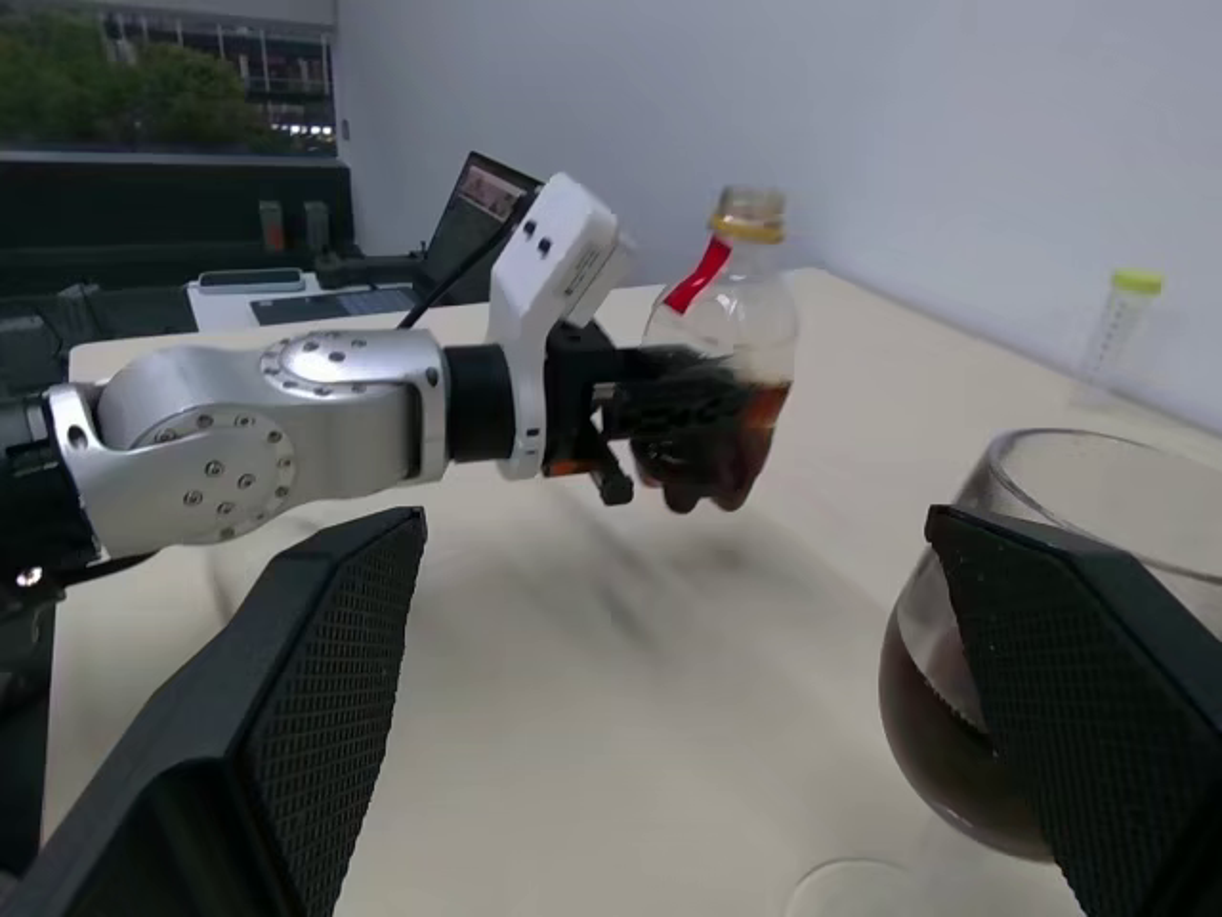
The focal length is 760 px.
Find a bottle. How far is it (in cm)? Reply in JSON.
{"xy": [732, 316], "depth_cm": 32.3}
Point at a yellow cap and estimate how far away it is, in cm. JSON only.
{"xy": [1135, 281], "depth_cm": 58.6}
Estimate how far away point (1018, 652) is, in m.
0.084
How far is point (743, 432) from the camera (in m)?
0.352
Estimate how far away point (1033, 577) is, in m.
0.081
